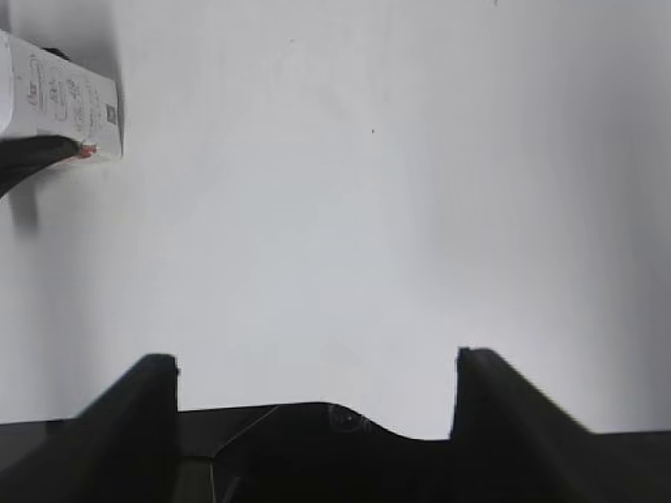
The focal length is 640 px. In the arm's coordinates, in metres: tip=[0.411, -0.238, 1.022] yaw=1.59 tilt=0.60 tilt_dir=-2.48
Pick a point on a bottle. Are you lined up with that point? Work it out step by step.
Bottle: pixel (26, 93)
Where the gripper would land if it went straight down: (479, 326)
Gap right in the picture ≈ -0.232 m
Gap up in the picture ≈ 0.131 m
Picture right, in the arm's axes = (cos(yaw), sin(yaw)) = (cos(1.59), sin(1.59)) = (-0.019, 1.000)
Picture up, in the arm's axes = (-sin(yaw), cos(yaw)) = (-1.000, -0.019)
Move = gap right × picture right + gap up × picture up = -0.232 × (-0.019, 1.000) + 0.131 × (-1.000, -0.019) = (-0.127, -0.234) m
Goal = tip + move = (0.411, -0.238) + (-0.127, -0.234) = (0.284, -0.472) m
Length of the move = √((-0.127)² + (-0.234)²) = 0.266 m
Lined up (within 0.02 m)? 0.266 ≥ 0.02, so no
